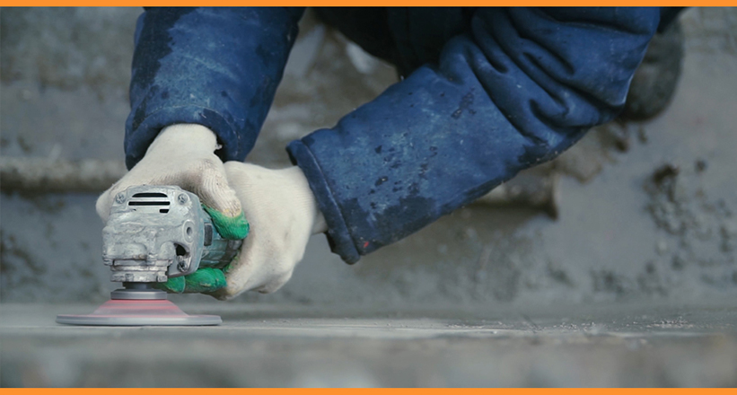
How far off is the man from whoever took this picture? Roughly 85.5 cm
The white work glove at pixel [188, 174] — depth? Roughly 79.6 cm
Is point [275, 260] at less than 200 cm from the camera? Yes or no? Yes
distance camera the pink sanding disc Roughly 73.3 cm
